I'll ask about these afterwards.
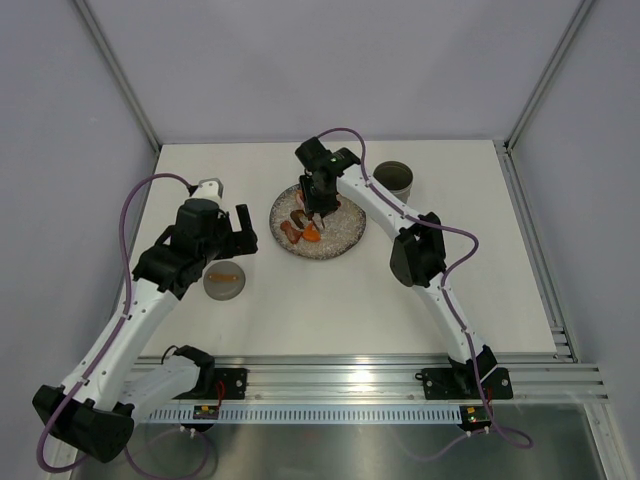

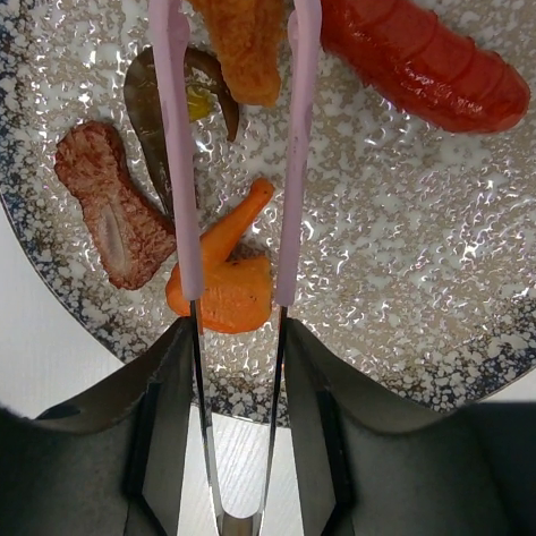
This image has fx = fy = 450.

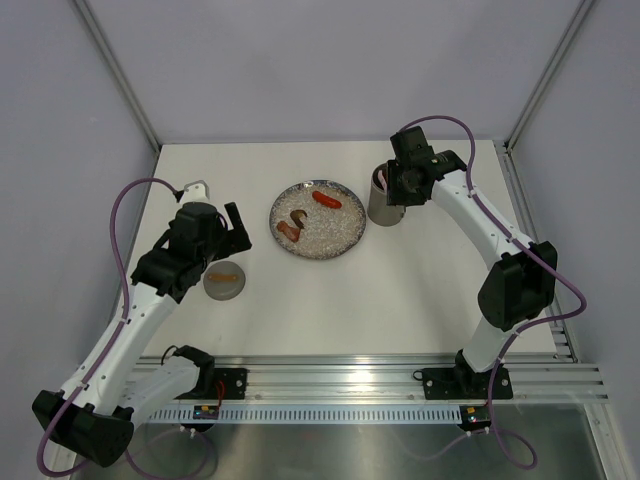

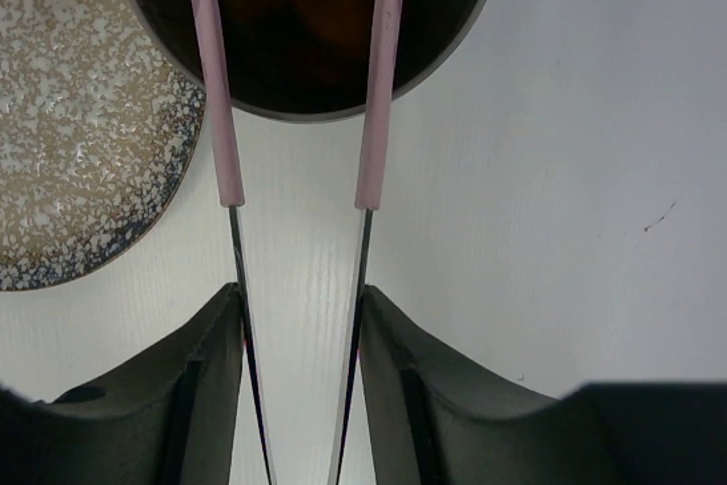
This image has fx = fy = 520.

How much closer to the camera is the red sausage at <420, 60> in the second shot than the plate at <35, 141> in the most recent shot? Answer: 16.5cm
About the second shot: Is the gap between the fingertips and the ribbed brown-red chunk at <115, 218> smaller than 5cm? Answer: no
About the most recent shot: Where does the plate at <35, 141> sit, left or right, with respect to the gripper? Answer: left
